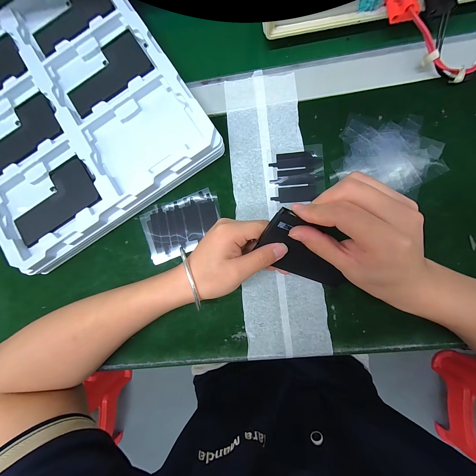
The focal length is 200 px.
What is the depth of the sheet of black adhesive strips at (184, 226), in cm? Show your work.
Opposite edges: (145, 239), (220, 214)
Physical span ≈ 9.6 cm
Span in the image = √((220 - 145)² + (239 - 214)²) = 79 px
Distance = focal length · physical span / span in the image = 200 · 9.6 / 79 = 24.3 cm
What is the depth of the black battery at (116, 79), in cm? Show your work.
Opposite edges: (70, 99), (142, 48)
Physical span ≈ 10.8 cm
Span in the image = √((142 - 70)² + (99 - 48)²) = 88 px
Distance = focal length · physical span / span in the image = 200 · 10.8 / 88 = 24.5 cm
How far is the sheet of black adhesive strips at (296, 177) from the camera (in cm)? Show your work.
Opposite edges: (306, 145), (306, 202)
Physical span ≈ 6.8 cm
Span in the image = 202 - 145 = 57 px
Distance = focal length · physical span / span in the image = 200 · 6.8 / 57 = 23.9 cm
